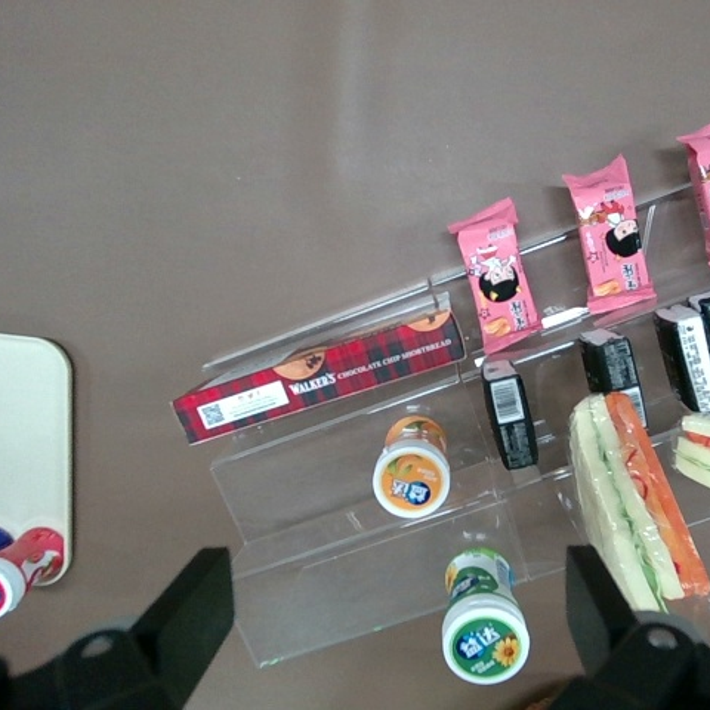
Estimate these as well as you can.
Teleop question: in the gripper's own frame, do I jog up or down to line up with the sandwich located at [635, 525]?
down

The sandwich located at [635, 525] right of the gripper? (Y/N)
Y.

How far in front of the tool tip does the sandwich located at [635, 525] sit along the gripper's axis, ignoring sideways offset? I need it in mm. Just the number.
192

